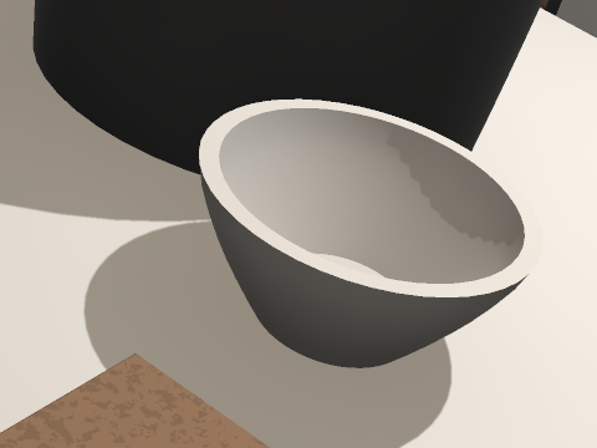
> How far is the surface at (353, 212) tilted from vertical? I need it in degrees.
~32°
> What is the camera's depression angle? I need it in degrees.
~31°
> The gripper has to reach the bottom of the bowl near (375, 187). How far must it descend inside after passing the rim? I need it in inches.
~1.4 in
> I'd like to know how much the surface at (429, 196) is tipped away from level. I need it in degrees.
~63°
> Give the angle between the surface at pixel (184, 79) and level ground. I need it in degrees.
~86°
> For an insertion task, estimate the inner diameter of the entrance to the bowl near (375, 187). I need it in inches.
~3.2 in
